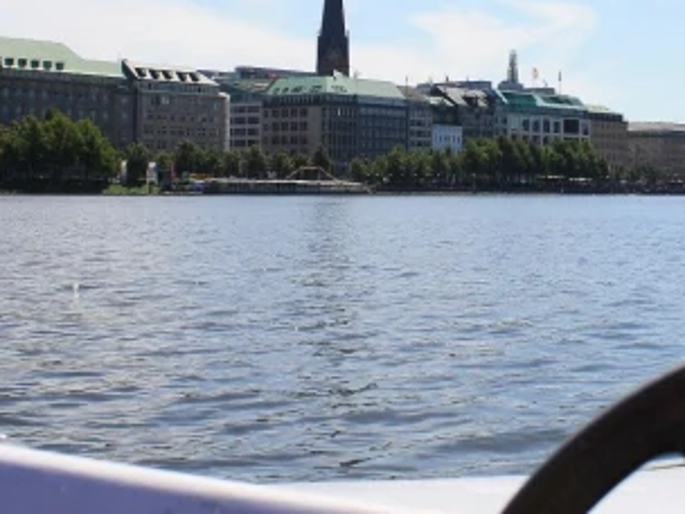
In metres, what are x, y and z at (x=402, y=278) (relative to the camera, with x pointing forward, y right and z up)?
(43.93, 1.80, -0.64)

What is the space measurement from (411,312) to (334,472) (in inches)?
700

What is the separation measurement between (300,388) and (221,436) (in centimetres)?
372

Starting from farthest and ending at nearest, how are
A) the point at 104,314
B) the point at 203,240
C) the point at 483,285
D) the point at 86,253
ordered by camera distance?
the point at 203,240 → the point at 86,253 → the point at 483,285 → the point at 104,314

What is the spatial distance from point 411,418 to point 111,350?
26.0 ft

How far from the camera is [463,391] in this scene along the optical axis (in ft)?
66.9

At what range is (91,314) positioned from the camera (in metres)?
30.8

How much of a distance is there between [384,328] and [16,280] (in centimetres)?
1481

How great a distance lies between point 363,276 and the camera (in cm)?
4465

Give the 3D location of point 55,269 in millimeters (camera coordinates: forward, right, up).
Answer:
(45385, -8564, -333)

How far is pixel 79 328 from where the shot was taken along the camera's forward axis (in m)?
28.1

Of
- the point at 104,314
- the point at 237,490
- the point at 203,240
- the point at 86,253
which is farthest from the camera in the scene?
the point at 203,240

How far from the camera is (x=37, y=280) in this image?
40.3 metres

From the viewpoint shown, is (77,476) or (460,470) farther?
(460,470)

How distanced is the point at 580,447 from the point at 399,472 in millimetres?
13351

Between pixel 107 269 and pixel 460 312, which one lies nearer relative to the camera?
pixel 460 312

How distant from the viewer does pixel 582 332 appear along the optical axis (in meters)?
27.9

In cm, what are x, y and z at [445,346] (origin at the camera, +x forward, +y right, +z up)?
(2589, 181, -156)

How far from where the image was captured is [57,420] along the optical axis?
18098 millimetres

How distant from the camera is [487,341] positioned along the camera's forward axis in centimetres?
2635

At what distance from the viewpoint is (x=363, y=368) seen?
22.9 meters

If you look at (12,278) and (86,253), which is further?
(86,253)

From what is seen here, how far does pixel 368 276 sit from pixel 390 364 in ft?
69.8
